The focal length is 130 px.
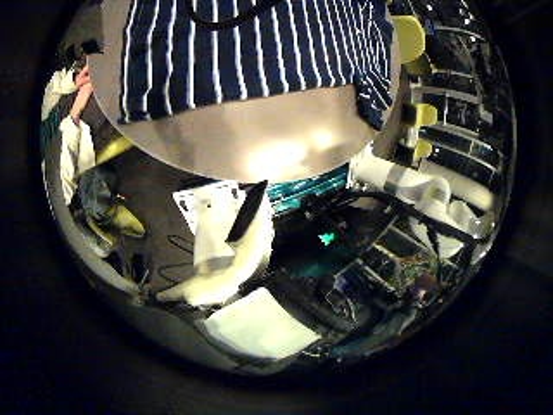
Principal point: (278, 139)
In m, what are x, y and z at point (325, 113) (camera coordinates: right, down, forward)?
(0.082, -0.046, 0.218)

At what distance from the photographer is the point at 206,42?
0.118 m

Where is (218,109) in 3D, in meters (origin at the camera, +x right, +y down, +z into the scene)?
(-0.072, -0.036, 0.148)

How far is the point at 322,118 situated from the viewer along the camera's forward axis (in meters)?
0.217

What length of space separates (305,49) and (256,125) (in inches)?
5.40

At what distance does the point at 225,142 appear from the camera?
0.161 meters

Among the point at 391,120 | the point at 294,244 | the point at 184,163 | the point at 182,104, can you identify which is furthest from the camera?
the point at 391,120

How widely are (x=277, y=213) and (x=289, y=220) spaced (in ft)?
0.156

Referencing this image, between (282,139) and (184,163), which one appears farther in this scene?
(282,139)

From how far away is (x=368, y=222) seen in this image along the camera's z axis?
0.949 feet

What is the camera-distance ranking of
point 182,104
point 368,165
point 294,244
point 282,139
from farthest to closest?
point 368,165 > point 294,244 > point 282,139 > point 182,104

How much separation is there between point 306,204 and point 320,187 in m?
0.064

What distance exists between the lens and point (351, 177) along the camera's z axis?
0.394 metres

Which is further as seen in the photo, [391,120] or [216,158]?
[391,120]

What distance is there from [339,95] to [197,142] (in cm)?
24.2

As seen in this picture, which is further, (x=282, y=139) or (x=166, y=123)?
(x=282, y=139)

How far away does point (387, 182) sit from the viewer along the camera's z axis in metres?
0.283

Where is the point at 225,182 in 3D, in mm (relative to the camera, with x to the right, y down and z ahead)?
(-99, 80, 228)

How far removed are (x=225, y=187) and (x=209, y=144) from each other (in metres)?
0.114

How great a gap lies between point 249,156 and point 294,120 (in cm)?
8.5

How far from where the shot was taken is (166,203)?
0.784 m

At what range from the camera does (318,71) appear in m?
0.186

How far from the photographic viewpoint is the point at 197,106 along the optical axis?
130mm
